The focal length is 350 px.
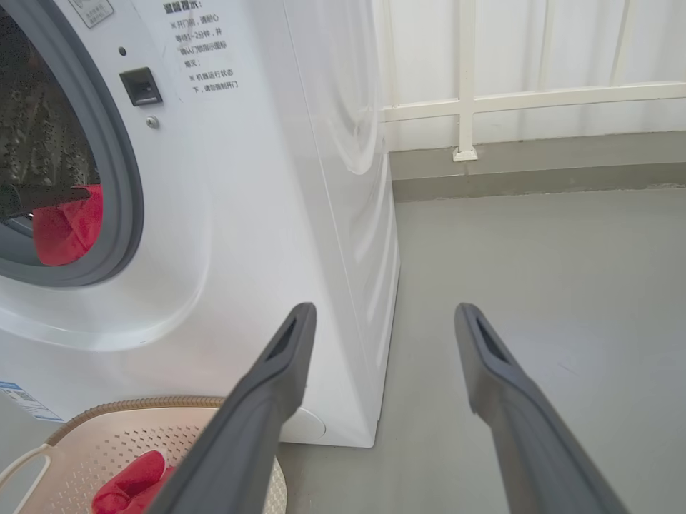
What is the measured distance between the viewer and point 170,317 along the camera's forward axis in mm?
359

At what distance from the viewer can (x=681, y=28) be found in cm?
83.7

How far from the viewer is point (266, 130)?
0.223 m

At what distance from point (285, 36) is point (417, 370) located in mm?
495

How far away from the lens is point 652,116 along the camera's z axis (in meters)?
0.992

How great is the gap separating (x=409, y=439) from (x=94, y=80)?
502 mm

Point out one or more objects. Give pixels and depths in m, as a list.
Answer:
- white railing (560, 93): 0.946 m

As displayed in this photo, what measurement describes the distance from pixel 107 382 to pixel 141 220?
0.810ft

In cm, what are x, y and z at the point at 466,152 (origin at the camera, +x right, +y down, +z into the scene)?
(36.9, -31.2, 106.0)

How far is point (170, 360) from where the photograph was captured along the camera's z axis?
0.385 metres

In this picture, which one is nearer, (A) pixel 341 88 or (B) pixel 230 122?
(B) pixel 230 122

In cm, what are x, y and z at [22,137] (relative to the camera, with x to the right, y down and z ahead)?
(-48.6, -18.1, 58.4)

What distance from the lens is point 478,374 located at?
7.7 centimetres

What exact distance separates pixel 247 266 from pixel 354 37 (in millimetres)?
296

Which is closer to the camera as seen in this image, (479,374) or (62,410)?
(479,374)

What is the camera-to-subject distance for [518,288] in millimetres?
690

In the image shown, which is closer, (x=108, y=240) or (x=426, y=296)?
(x=108, y=240)

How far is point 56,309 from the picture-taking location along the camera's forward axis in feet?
1.319
